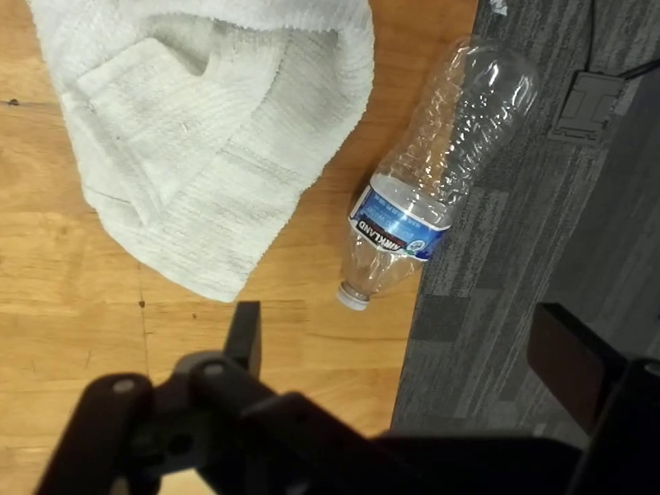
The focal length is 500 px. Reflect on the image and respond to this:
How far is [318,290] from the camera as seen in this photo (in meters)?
0.42

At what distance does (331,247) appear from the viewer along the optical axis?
40.6cm

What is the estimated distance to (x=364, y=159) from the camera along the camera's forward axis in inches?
14.91

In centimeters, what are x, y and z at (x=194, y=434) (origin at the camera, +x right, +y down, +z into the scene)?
(-3.0, 4.2, 11.1)

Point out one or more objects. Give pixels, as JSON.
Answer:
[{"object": "clear blue-labelled plastic bottle", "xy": [400, 219]}]

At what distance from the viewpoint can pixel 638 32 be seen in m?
1.38

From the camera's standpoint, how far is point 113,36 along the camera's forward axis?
297 mm

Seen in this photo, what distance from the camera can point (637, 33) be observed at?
1.38 meters

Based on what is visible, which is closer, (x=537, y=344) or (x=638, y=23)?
(x=537, y=344)

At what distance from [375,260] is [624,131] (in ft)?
4.72

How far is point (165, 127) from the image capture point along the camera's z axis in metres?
0.32

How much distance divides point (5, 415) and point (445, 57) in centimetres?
45.7

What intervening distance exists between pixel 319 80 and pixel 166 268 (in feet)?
0.55

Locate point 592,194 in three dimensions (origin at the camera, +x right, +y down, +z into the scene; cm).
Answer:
(80.2, -16.1, 159.7)

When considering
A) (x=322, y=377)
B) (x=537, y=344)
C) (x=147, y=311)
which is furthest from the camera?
(x=322, y=377)

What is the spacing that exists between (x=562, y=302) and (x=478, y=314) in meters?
0.31

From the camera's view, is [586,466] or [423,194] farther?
[423,194]

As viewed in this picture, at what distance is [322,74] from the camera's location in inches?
12.11
